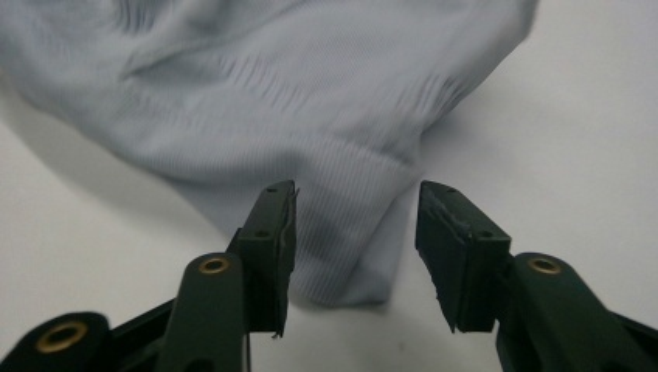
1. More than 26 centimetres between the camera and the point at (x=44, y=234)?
No.
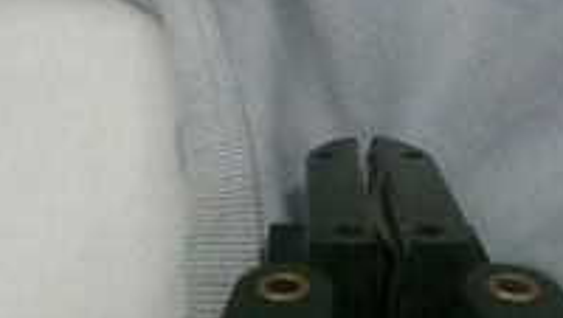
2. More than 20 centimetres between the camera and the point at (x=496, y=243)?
No.
